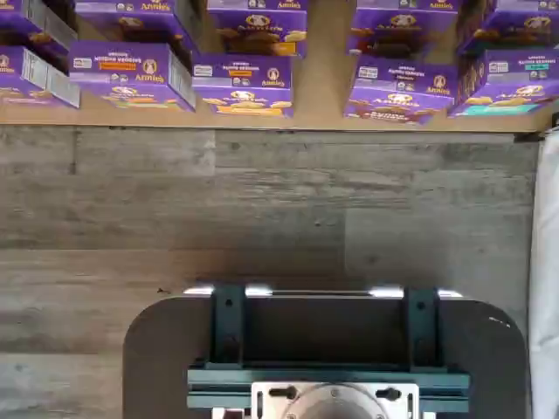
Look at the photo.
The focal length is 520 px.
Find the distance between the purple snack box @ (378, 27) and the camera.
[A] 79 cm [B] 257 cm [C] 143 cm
A

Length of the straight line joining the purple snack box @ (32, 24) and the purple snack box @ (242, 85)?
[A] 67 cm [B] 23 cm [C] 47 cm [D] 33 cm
D

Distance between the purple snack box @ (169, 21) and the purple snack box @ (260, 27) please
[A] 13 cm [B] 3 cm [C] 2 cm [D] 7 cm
A

